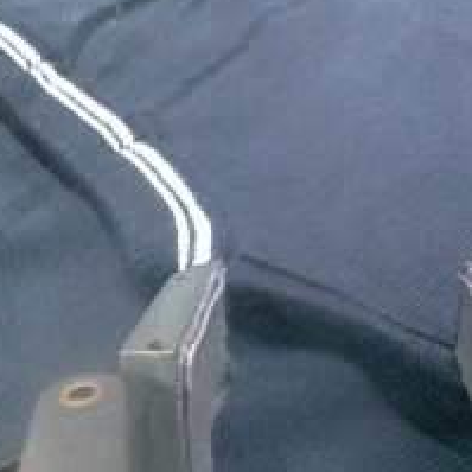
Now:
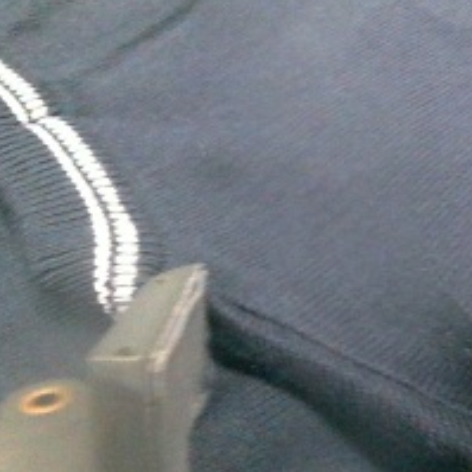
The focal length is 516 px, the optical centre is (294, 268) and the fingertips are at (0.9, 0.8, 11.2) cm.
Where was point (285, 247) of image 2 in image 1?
[338, 235]
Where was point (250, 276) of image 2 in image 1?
[310, 256]
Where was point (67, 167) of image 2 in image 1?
[153, 181]
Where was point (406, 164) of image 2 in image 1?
[439, 169]
